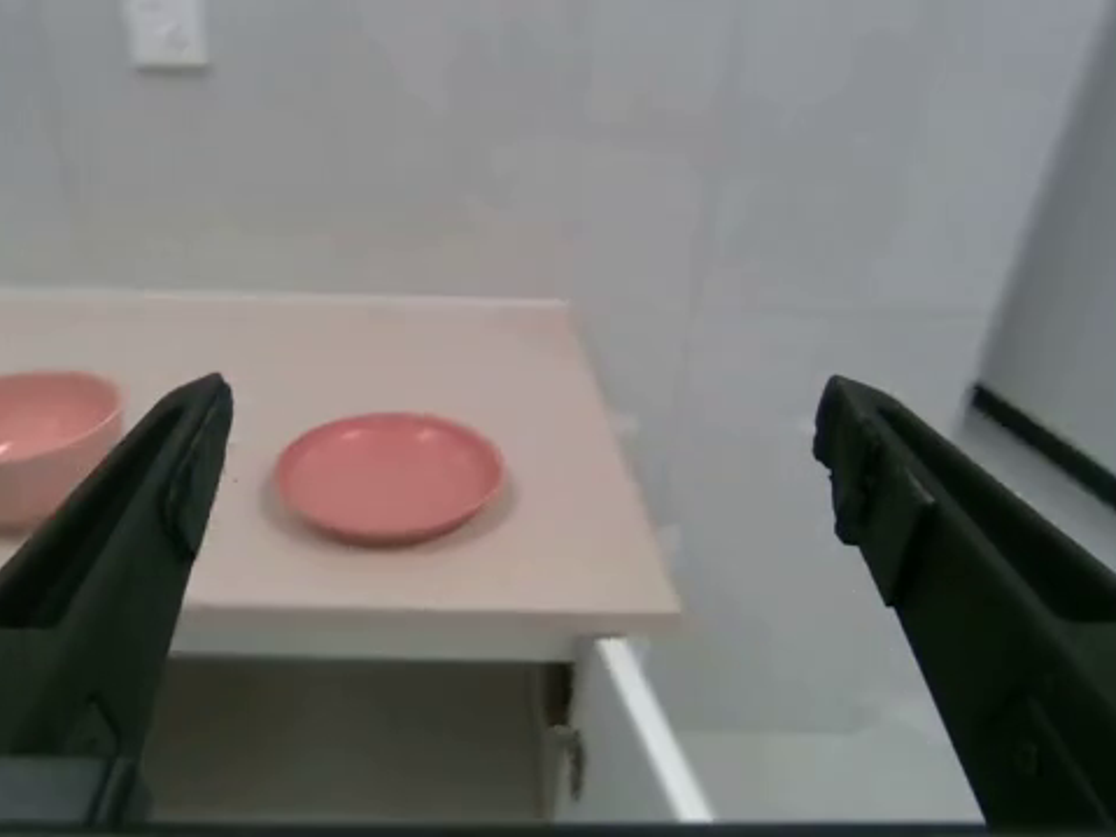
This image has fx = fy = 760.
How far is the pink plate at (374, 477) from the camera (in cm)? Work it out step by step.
Actual size ≈ 16.4 cm
Endpoints: (276, 477), (502, 477)
Apparent size = 502 - 276 = 226 px
Depth = focal length × actual size / apparent size = 760 × 16.4 / 226 = 55.2 cm
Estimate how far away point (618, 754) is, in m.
0.439
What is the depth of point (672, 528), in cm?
117.2
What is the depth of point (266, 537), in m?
0.515
